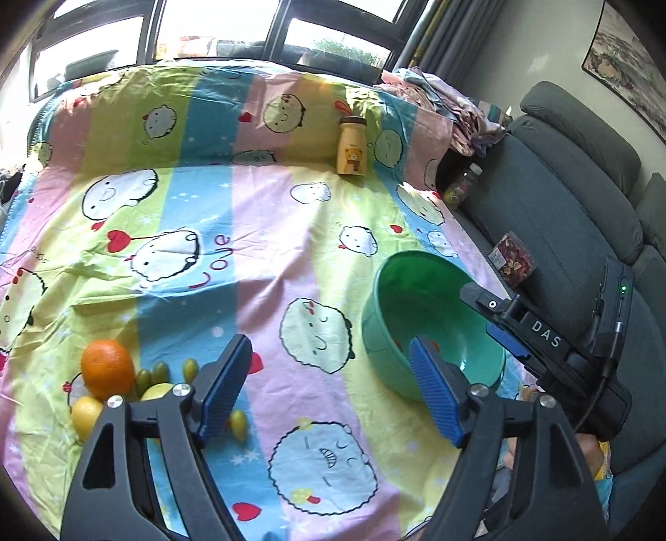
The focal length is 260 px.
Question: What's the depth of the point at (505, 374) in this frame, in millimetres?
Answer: It's 345 mm away.

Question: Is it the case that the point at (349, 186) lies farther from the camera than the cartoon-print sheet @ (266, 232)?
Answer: Yes.

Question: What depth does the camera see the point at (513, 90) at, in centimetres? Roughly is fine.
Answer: About 77 cm.

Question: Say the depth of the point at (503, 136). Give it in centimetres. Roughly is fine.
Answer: The point at (503, 136) sits about 65 cm away.

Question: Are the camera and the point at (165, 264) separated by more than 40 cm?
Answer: No.

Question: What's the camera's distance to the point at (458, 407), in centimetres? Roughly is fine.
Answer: 7 cm from the camera.

